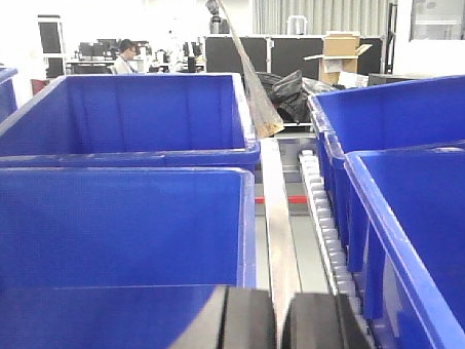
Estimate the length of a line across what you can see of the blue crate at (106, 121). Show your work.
Actual span ≈ 35.1 cm
Edge pixels: (6, 121), (251, 122)
Span in pixels = sqrt((251 - 6)^2 + (122 - 121)^2) = 245 px
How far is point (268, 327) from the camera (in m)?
0.10
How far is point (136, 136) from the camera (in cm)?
104.8
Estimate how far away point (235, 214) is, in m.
0.60
